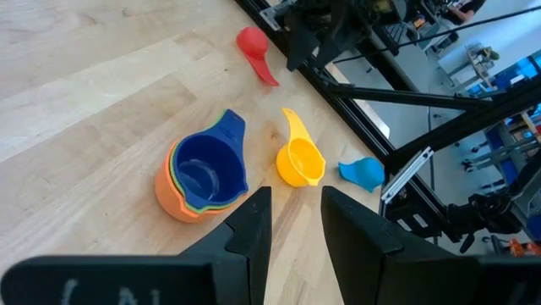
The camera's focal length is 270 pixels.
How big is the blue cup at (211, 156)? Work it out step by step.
Physical size ≈ 7.6 cm
Opposite edges: (196, 133), (238, 197)
Size in pixels = sqrt((238 - 196)^2 + (197 - 133)^2) = 77 px
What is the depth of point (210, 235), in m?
0.067
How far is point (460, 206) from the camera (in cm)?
68.5
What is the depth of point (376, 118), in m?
0.728
